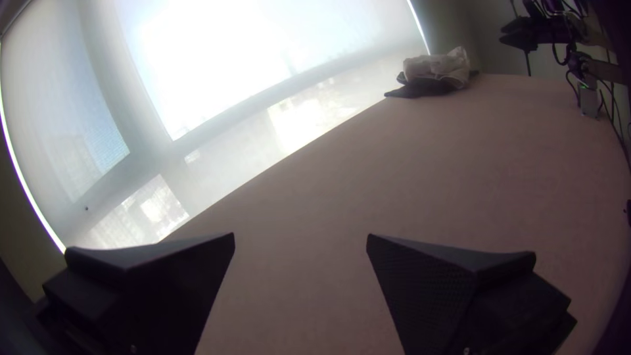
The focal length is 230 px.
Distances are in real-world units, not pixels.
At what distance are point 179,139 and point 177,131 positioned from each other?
0.083 feet

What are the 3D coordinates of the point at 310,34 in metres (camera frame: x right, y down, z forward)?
(0.037, -0.507, 0.663)

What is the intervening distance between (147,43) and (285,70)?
44.8 centimetres

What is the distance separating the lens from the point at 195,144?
0.608 m

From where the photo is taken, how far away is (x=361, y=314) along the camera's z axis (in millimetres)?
151

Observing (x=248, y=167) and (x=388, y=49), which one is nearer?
(x=248, y=167)

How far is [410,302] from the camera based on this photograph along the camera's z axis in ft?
0.219

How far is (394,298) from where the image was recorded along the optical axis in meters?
0.079

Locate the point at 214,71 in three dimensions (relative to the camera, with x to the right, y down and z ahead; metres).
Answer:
(-0.247, -0.321, 0.571)

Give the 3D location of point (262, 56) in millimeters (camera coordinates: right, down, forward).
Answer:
(-115, -388, 619)

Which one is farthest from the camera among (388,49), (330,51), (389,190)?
(388,49)

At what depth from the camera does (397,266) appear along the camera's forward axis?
0.254ft

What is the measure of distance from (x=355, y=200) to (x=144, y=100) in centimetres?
60.8

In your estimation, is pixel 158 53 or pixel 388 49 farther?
pixel 388 49

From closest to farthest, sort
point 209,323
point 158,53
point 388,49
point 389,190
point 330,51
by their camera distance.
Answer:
point 209,323 < point 389,190 < point 158,53 < point 330,51 < point 388,49

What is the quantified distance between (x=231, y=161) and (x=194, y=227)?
320 mm

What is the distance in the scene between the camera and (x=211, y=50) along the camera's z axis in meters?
0.546

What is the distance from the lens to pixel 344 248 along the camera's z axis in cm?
21.9

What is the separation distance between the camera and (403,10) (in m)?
0.816

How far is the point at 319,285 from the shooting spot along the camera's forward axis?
192 millimetres

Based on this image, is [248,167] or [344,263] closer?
[344,263]

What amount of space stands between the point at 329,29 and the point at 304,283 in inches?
32.18

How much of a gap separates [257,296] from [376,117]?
450 mm
